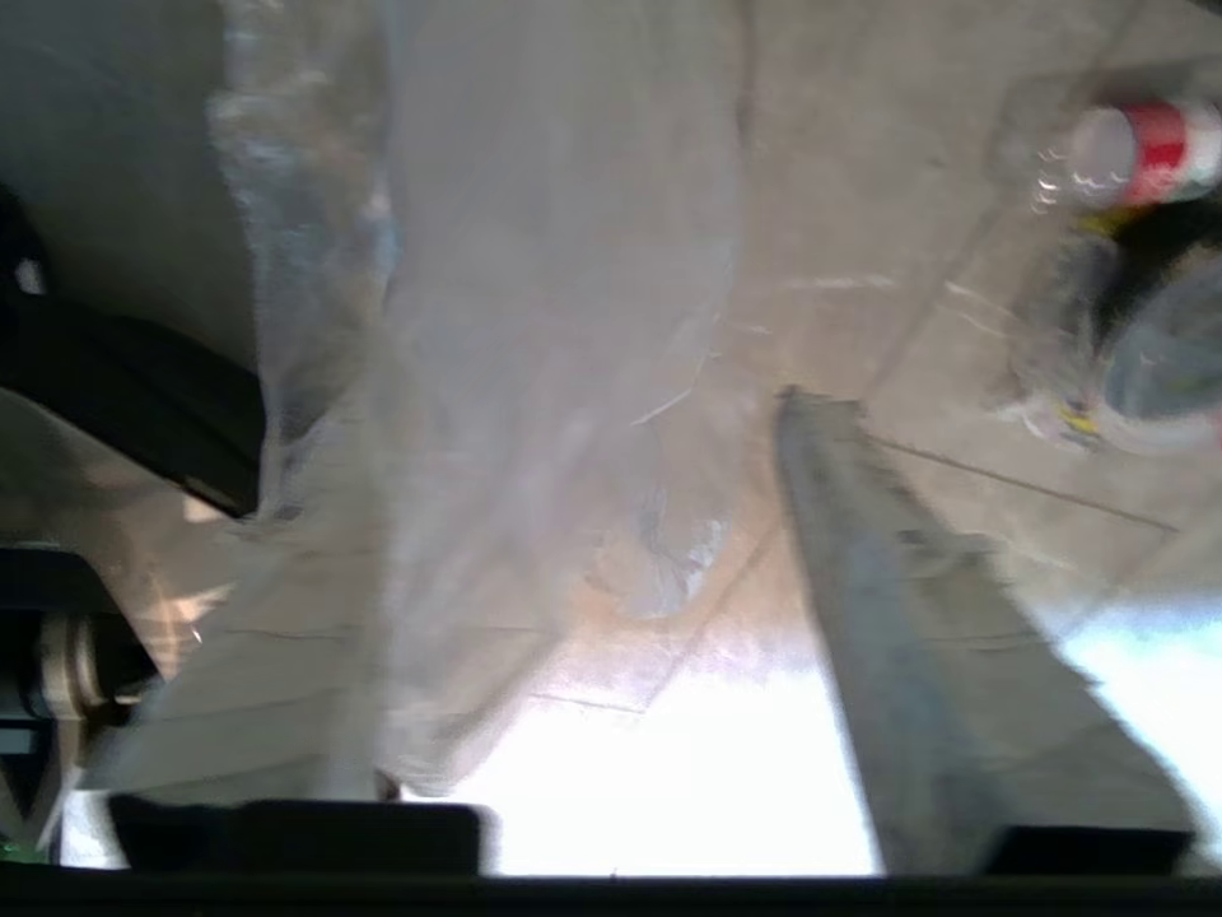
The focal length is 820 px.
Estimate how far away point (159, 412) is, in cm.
39.5
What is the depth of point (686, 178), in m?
0.57
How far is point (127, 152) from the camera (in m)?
0.53
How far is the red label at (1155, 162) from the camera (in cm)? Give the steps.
Physical size ≈ 6.3 cm
Edge pixels: (1154, 103), (1156, 201)
Apparent size = √((1156 - 1154)² + (201 - 103)²) = 98 px
Depth = focal length × physical size / apparent size = 820 × 6.3 / 98 = 52.7 cm
